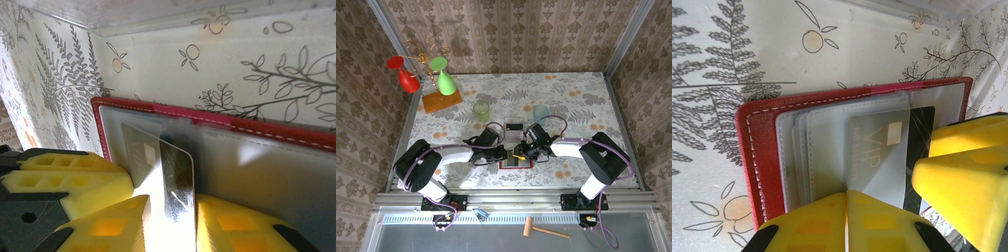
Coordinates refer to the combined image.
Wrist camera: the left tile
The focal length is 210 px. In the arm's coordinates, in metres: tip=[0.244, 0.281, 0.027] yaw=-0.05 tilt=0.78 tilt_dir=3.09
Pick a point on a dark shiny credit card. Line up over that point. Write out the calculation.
Dark shiny credit card: at (178, 176)
Going straight down, the gripper lands at: (176, 200)
Offset right in the image: about 0.001 m
Offset up in the image: about 0.015 m
Image right, in the arm's axes = (cos(yaw), sin(yaw)) = (cos(-0.05), sin(-0.05)) = (0.999, -0.050)
Image up, in the arm's axes = (-sin(yaw), cos(yaw)) = (0.050, 0.999)
Move = offset right * image right + offset up * image up = 0.001 * (0.999, -0.050) + 0.015 * (0.050, 0.999) = (0.002, 0.015) m
Target = tip + move = (0.244, 0.281) + (0.002, 0.015) = (0.246, 0.296) m
Length of the move = sqrt(0.002^2 + 0.015^2) = 0.015 m
Already lined up (within 0.02 m)? 0.015 < 0.02, so yes
